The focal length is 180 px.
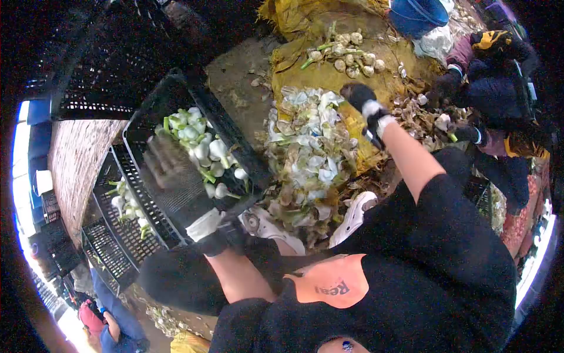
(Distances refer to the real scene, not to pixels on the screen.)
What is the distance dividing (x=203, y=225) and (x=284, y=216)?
1.237 ft

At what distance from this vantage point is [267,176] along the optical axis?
597mm

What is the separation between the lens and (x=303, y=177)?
56.2cm

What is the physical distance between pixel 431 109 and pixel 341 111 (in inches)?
17.45

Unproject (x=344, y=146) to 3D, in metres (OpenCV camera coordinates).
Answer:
(0.212, -0.094, 0.609)

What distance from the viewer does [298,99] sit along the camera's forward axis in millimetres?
575

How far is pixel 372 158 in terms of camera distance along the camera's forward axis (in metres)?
0.619

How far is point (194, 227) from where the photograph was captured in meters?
0.246

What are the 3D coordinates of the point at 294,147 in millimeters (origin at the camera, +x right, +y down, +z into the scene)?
(29, -80, 557)

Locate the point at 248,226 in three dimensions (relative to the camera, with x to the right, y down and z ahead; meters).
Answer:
(-0.121, 0.183, 0.588)

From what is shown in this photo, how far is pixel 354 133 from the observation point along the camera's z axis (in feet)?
1.982

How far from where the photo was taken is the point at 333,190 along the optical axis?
23.84 inches

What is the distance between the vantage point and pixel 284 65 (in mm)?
582

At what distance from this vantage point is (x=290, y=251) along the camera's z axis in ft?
1.817
